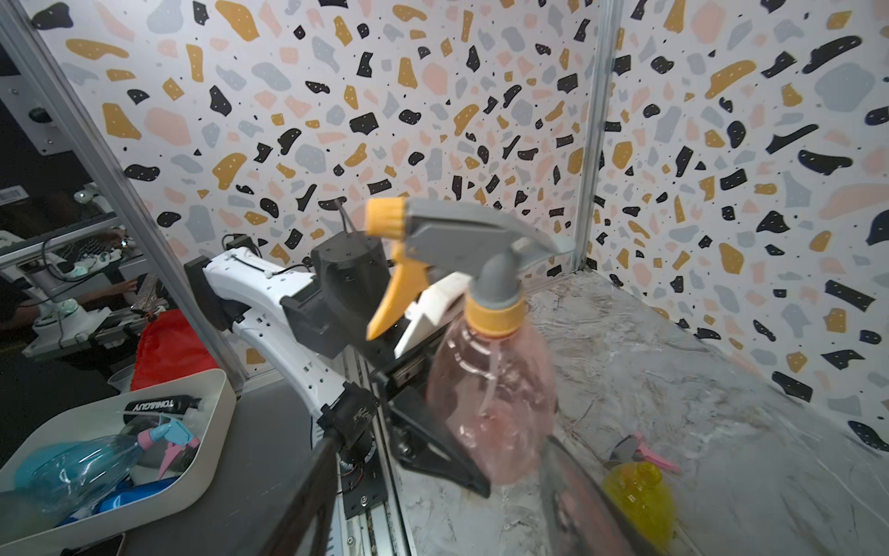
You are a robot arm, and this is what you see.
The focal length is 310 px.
Relative to the gripper, where exactly is the yellow bottle at (x=634, y=485): left/right, above/below, ahead/behind?
Answer: right 24.5 cm, down 30.6 cm, forward 18.0 cm
